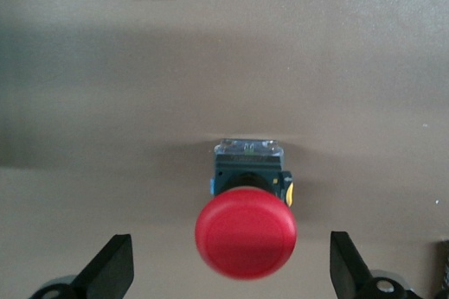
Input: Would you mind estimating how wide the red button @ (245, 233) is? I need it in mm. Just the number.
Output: 38
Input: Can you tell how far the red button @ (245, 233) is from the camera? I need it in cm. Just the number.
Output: 12.4
